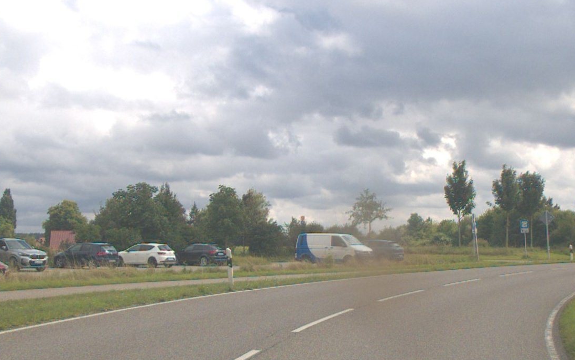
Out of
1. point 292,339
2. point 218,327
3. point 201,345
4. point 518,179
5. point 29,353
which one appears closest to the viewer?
point 29,353

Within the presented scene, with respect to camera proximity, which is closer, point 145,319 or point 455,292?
point 145,319

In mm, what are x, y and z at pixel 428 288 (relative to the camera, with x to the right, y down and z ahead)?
(3662, 2690, 21932)

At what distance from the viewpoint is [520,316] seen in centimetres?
1569

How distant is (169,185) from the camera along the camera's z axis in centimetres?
7144

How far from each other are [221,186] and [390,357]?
50.9 meters

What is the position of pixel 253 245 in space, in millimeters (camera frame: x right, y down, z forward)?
(-2944, 5328, 72506)

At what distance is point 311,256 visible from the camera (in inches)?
1982

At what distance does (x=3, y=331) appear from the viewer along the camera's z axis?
11755 mm

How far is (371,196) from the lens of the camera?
73668 millimetres

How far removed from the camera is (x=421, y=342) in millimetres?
11679

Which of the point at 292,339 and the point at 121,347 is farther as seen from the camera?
the point at 292,339

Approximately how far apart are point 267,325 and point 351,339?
182 centimetres

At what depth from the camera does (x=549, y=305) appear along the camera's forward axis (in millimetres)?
17638

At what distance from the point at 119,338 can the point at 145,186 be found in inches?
1904

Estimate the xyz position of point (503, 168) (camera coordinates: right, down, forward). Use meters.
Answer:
(18.11, -0.92, 71.38)

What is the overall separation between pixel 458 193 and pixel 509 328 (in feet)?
202

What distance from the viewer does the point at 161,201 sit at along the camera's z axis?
59.7 m

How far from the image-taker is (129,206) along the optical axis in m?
58.0

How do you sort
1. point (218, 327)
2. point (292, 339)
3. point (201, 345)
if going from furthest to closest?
1. point (218, 327)
2. point (292, 339)
3. point (201, 345)

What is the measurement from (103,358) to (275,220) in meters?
63.3

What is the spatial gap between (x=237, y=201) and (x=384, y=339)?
4821 centimetres
